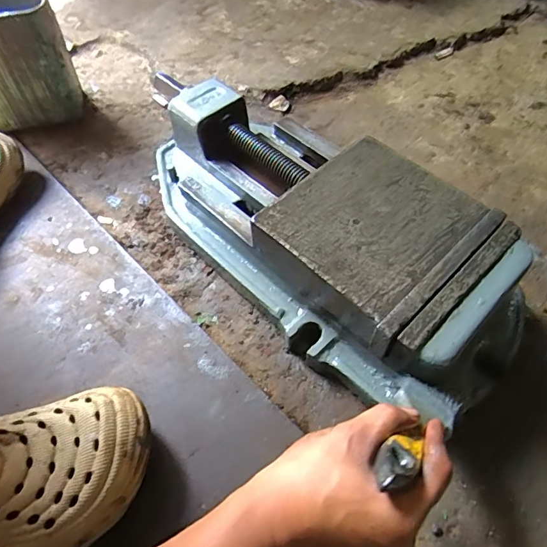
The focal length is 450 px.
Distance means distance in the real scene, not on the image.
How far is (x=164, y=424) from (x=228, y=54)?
65.3cm

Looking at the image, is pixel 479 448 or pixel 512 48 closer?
pixel 479 448

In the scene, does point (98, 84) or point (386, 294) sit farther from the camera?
point (98, 84)

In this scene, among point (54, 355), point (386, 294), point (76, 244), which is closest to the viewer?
point (386, 294)

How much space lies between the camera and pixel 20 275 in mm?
535

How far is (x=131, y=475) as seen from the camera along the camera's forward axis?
36.2 cm

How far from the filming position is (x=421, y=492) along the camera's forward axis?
24.4 centimetres

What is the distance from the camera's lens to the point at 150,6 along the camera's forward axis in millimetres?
939

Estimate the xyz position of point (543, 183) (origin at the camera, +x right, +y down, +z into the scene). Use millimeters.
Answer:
(382, -127, 610)

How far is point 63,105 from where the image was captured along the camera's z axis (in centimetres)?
68.1

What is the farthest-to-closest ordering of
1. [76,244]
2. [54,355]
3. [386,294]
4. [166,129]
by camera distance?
1. [166,129]
2. [76,244]
3. [54,355]
4. [386,294]

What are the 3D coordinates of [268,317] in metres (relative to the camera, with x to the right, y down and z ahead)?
(-0.005, 0.048, 0.498)

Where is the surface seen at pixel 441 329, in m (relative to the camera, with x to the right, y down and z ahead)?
(0.137, 0.046, 0.358)

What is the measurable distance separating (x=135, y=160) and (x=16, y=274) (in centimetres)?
23.2

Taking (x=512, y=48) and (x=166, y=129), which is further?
(x=512, y=48)

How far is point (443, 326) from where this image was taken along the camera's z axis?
35.9 centimetres

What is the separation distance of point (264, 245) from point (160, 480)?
23.2 cm

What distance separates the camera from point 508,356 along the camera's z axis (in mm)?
448

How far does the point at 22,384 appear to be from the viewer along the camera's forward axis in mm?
458

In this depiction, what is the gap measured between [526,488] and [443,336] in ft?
0.586

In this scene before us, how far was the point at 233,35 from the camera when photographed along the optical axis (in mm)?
846

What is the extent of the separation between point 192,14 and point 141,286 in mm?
641

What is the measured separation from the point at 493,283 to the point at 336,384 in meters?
0.181
